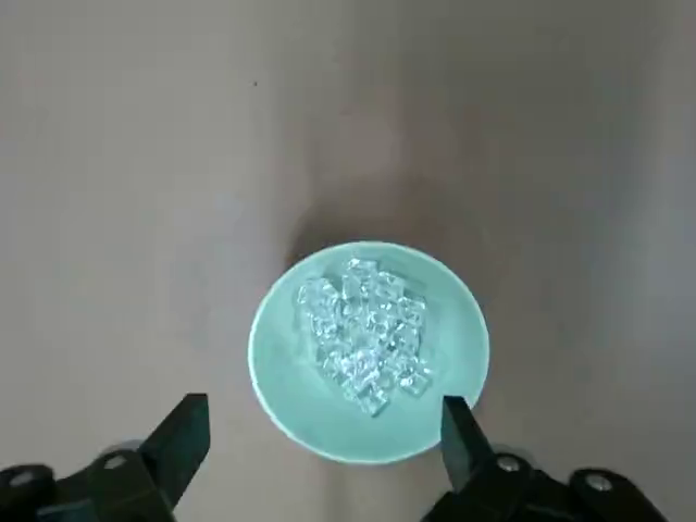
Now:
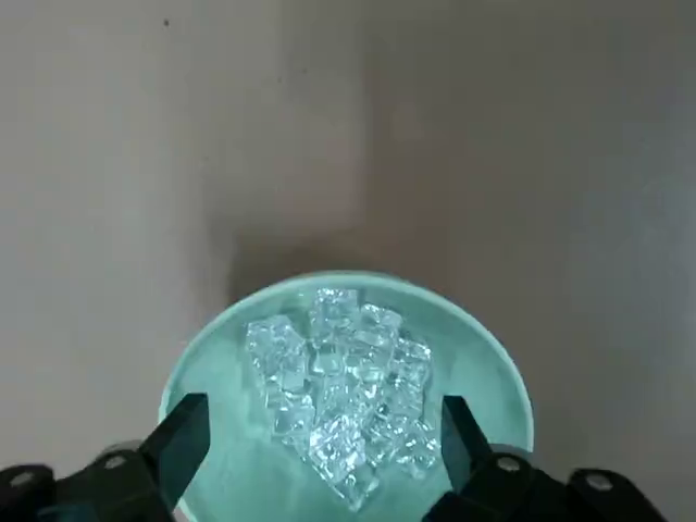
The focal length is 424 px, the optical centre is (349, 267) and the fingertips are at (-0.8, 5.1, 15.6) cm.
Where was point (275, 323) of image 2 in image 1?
[319, 283]
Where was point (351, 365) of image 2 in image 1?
[370, 313]
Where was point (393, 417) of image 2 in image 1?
[398, 351]
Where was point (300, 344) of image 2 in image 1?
[335, 298]
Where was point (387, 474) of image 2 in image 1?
[393, 392]
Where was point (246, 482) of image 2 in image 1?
[295, 394]
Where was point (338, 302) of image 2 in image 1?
[362, 269]
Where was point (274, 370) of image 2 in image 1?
[316, 317]
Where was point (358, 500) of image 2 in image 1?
[372, 409]
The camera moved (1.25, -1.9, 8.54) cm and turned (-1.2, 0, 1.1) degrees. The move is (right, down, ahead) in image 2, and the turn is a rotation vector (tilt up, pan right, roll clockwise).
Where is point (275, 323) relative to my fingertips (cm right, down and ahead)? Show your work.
Same point in image 1: (319, 283)
Lens distortion: small
Without the rotation = (319, 283) rotated by (1.2, 0, -1.1) degrees = (319, 275)
Parallax in y = 275 - 323 = -48 px
Pixels from centre = 275 - 267 = 8 px
Depth = (focal length * move down - pixels from centre * move ahead) / parallax = (424 * (-1.9) - 8 * 8.54) / (-48) = (-805.6 - 68.32) / (-48) = -873.92 / (-48) = 18.2 cm
Right of the camera = (x - centre x) * depth / focal length = (275 - 349) * 18.2 / 424 = -3.2 cm
Down from the camera = (y - centre y) * depth / focal length = (323 - 267) * 18.2 / 424 = 2.4 cm
From the fingertips = (right, down, depth) - fingertips = (-3.2, 2.4, 18.2) - (-0.8, 5.1, 15.6) = (-2.4, -2.7, 2.6) cm
Between the fingers? no
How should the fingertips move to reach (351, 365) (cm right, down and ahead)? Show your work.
Same point in image 1: (370, 313)
Lens distortion: small
Without the rotation = (370, 313) rotated by (1.2, 0, -1.1) degrees = (371, 304)
Parallax in y = 304 - 365 = -61 px
Pixels from centre = 304 - 267 = 37 px
Depth = (focal length * move down - pixels from centre * move ahead) / parallax = (424 * (-1.9) - 37 * 8.54) / (-61) = (-805.6 - 315.98) / (-61) = -1121.58 / (-61) = 18.4 cm
Right of the camera = (x - centre x) * depth / focal length = (351 - 349) * 18.4 / 424 = 0.1 cm
Down from the camera = (y - centre y) * depth / focal length = (365 - 267) * 18.4 / 424 = 4.3 cm
From the fingertips = (right, down, depth) - fingertips = (0.1, 4.3, 18.4) - (-0.8, 5.1, 15.6) = (0.9, -0.8, 2.8) cm
Between the fingers? no
